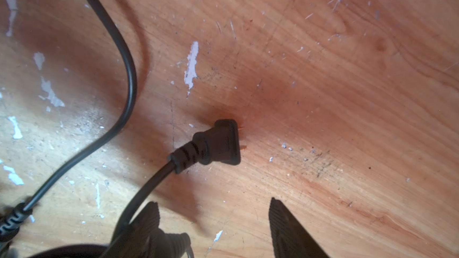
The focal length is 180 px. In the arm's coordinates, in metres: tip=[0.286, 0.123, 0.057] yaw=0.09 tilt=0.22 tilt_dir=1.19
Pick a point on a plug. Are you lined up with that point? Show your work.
Plug: pixel (214, 145)
Spot straight below the gripper: (210, 161)
Error right in the picture ≈ 0.001 m
Error up in the picture ≈ 0.023 m
Picture right, in the arm's axes = (cos(yaw), sin(yaw)) = (cos(0.09), sin(0.09)) = (0.996, 0.090)
Picture up, in the arm's axes = (-sin(yaw), cos(yaw)) = (-0.090, 0.996)
Move = error right × picture right + error up × picture up = 0.001 × (0.996, 0.090) + 0.023 × (-0.090, 0.996) = (-0.001, 0.023) m
Target = tip + move = (0.286, 0.123) + (-0.001, 0.023) = (0.285, 0.146) m
Distance to move = √((-0.001)² + 0.023²) = 0.023 m
Lined up (within 0.02 m)? 0.023 ≥ 0.02, so no
